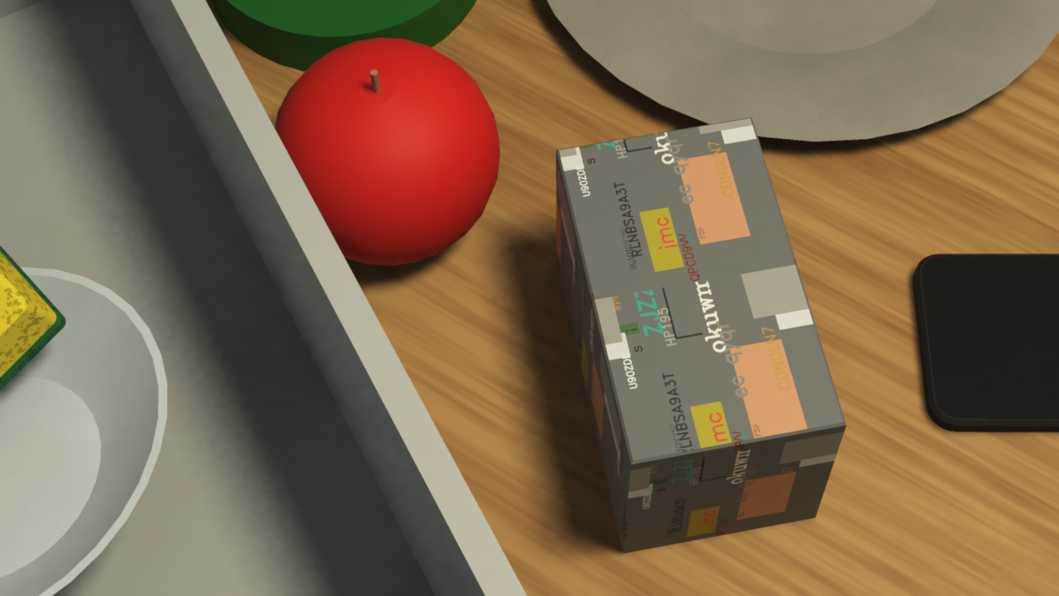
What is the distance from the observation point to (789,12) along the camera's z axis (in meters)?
0.694

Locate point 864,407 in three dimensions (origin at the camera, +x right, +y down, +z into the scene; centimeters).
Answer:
(11.8, 3.8, 61.4)

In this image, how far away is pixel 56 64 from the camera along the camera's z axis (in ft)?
2.258

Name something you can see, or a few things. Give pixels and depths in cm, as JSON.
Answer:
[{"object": "box", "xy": [694, 335], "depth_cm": 54.3}]

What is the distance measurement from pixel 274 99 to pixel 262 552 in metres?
0.188

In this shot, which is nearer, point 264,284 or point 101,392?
point 101,392

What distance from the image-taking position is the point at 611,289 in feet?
1.810

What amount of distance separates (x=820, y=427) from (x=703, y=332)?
0.047 metres

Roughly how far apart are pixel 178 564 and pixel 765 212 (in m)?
0.227

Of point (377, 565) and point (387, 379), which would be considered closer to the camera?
point (387, 379)

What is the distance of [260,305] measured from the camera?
634 mm

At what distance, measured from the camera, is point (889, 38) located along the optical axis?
687 millimetres

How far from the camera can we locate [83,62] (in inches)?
27.11

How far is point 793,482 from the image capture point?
561mm

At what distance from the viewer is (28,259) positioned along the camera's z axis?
645mm

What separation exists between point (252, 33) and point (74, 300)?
0.469 feet

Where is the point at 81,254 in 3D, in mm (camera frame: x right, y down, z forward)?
(-165, -16, 646)

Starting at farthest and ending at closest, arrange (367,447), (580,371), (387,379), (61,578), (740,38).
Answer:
1. (740,38)
2. (580,371)
3. (367,447)
4. (61,578)
5. (387,379)
